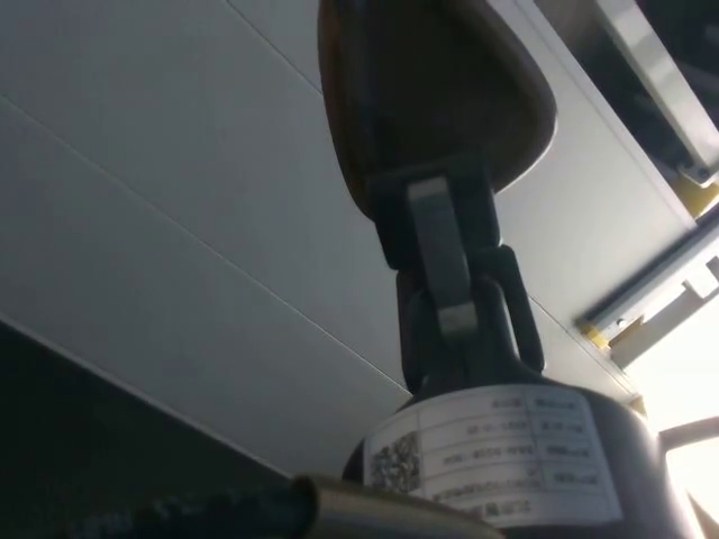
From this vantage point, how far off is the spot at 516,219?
1.69 meters

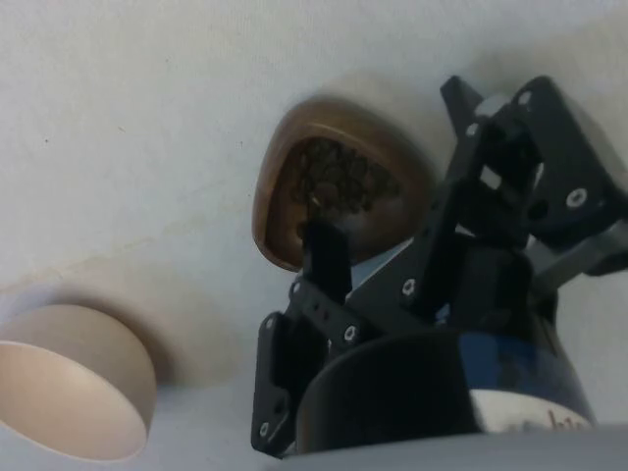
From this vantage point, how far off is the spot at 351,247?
0.28 meters

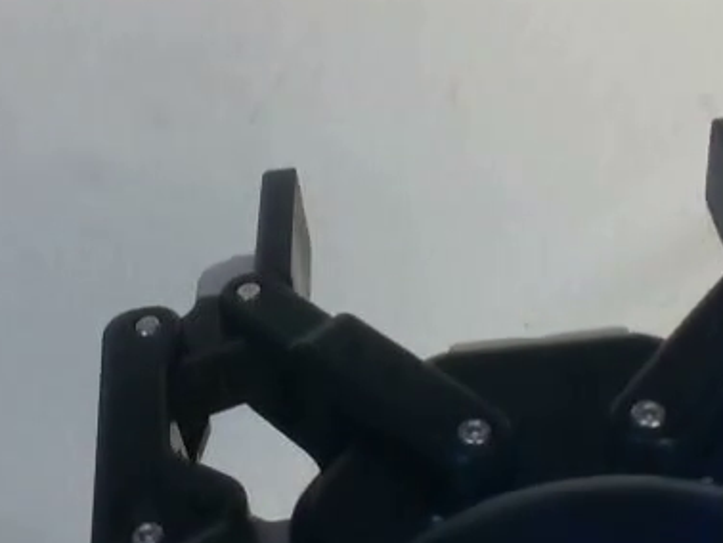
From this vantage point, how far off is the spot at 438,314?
0.68 meters

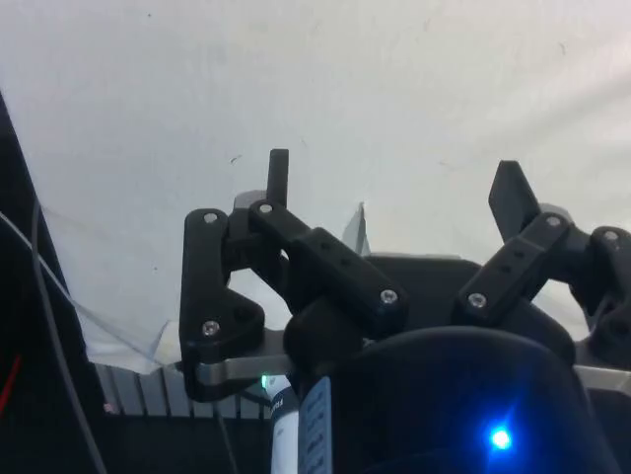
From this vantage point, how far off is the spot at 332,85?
0.60 meters

